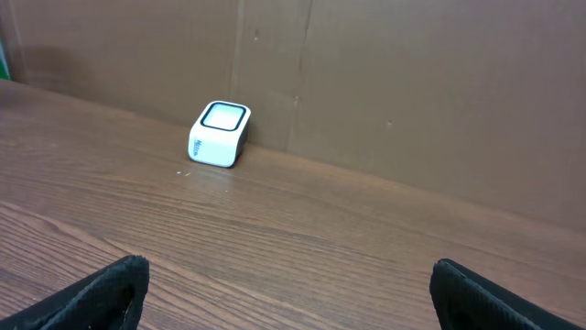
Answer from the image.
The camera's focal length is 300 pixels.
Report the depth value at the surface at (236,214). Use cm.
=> 42.7
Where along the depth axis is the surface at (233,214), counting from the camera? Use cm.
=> 42.6
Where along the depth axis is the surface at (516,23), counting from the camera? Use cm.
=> 47.5
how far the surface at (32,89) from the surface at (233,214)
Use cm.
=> 72.7
